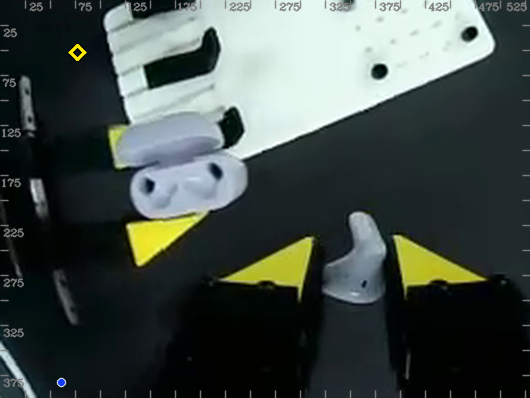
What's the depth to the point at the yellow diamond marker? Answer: 35.8 cm.
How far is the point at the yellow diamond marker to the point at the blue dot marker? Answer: About 31.4 cm.
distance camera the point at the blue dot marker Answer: Its depth is about 37.6 cm.
